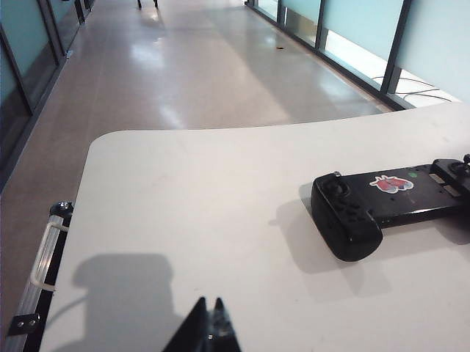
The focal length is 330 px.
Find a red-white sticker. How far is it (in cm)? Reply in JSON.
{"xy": [391, 185], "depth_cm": 40.6}
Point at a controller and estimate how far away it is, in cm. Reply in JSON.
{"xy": [353, 205], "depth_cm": 35.7}
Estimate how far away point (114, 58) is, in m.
3.122
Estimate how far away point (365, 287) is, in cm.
32.4
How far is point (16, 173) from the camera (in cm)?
167.8
